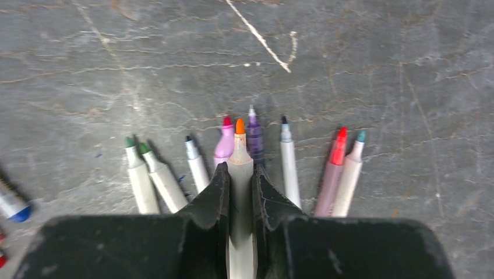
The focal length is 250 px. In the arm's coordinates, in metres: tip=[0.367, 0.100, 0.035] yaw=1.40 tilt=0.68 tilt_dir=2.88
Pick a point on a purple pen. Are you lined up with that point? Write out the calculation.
Purple pen: pixel (254, 129)
Going straight down, the gripper lands at: (243, 168)
Offset right in the picture ≈ 0.009 m
Offset up in the picture ≈ 0.019 m
Picture right, in the arm's axes = (cos(yaw), sin(yaw)) = (cos(1.40), sin(1.40)) = (0.170, 0.985)
Picture up, in the arm's axes = (-sin(yaw), cos(yaw)) = (-0.985, 0.170)
Move = offset right * picture right + offset up * picture up = 0.009 * (0.170, 0.985) + 0.019 * (-0.985, 0.170) = (-0.017, 0.012) m
New position = tip + move = (0.367, 0.100) + (-0.017, 0.012) = (0.350, 0.112) m
Length of the move = sqrt((-0.017)^2 + 0.012^2) = 0.021 m
Lined up (within 0.02 m)? 0.021 >= 0.02, so no
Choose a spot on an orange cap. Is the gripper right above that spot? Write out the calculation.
Orange cap: pixel (239, 129)
Going straight down, the gripper lands at: (243, 168)
Offset right in the picture ≈ -0.002 m
Offset up in the picture ≈ 0.021 m
Picture right, in the arm's axes = (cos(yaw), sin(yaw)) = (cos(1.40), sin(1.40)) = (0.170, 0.985)
Picture up, in the arm's axes = (-sin(yaw), cos(yaw)) = (-0.985, 0.170)
Move = offset right * picture right + offset up * picture up = -0.002 * (0.170, 0.985) + 0.021 * (-0.985, 0.170) = (-0.021, 0.002) m
New position = tip + move = (0.367, 0.100) + (-0.021, 0.002) = (0.346, 0.102) m
Length of the move = sqrt((-0.021)^2 + 0.002^2) = 0.021 m
Lined up (within 0.02 m)? 0.021 >= 0.02, so no
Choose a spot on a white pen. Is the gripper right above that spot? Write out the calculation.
White pen: pixel (290, 178)
Going straight down, the gripper lands at: (243, 168)
Offset right in the picture ≈ 0.035 m
Offset up in the picture ≈ -0.016 m
Picture right, in the arm's axes = (cos(yaw), sin(yaw)) = (cos(1.40), sin(1.40)) = (0.170, 0.985)
Picture up, in the arm's axes = (-sin(yaw), cos(yaw)) = (-0.985, 0.170)
Move = offset right * picture right + offset up * picture up = 0.035 * (0.170, 0.985) + (-0.016) * (-0.985, 0.170) = (0.022, 0.032) m
New position = tip + move = (0.367, 0.100) + (0.022, 0.032) = (0.389, 0.132) m
Length of the move = sqrt(0.022^2 + 0.032^2) = 0.039 m
Lined up (within 0.02 m)? 0.039 >= 0.02, so no
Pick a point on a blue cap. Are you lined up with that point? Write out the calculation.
Blue cap: pixel (19, 217)
Going straight down, the gripper lands at: (243, 168)
Offset right in the picture ≈ -0.153 m
Offset up in the picture ≈ -0.041 m
Picture right, in the arm's axes = (cos(yaw), sin(yaw)) = (cos(1.40), sin(1.40)) = (0.170, 0.985)
Picture up, in the arm's axes = (-sin(yaw), cos(yaw)) = (-0.985, 0.170)
Move = offset right * picture right + offset up * picture up = -0.153 * (0.170, 0.985) + (-0.041) * (-0.985, 0.170) = (0.014, -0.158) m
New position = tip + move = (0.367, 0.100) + (0.014, -0.158) = (0.381, -0.058) m
Length of the move = sqrt(0.014^2 + (-0.158)^2) = 0.159 m
Lined up (within 0.02 m)? 0.159 >= 0.02, so no
